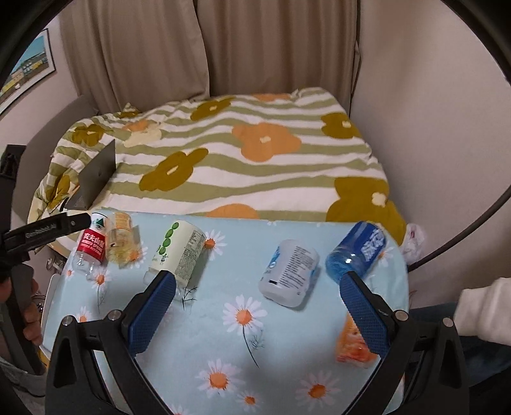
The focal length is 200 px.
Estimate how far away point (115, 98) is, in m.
1.106
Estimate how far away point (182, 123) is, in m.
0.966
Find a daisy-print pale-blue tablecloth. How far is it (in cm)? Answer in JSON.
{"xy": [287, 335], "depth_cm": 23.1}
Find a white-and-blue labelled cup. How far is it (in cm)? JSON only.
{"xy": [289, 269], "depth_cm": 22.7}
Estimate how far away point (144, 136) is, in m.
0.886
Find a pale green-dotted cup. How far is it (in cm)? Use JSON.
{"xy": [178, 252], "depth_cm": 25.0}
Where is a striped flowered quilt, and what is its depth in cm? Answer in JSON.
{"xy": [242, 159], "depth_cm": 71.5}
